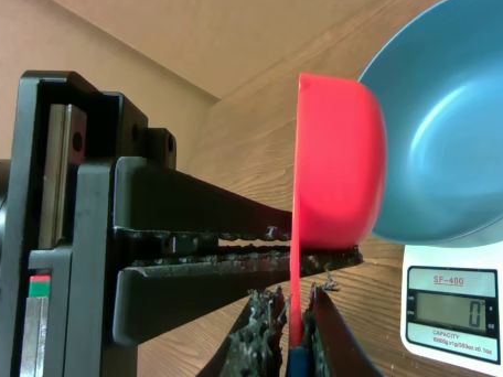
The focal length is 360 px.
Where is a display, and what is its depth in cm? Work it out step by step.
Location: (457, 311)
Endpoints: (416, 306), (484, 316)
Apparent size = sqrt((484 - 416)^2 + (316 - 306)^2) = 69 px
Real size: about 4.7 cm
Distance = focal length * real size / apparent size = 360 * 4.7 / 69 = 24.5 cm
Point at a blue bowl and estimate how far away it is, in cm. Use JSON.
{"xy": [483, 78], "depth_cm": 26.1}
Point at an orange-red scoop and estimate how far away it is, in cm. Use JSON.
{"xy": [341, 141], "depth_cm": 10.5}
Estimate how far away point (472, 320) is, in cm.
23.3
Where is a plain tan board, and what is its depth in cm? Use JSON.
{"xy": [216, 28], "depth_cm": 66.5}
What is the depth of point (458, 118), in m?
0.272
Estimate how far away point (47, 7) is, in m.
0.673
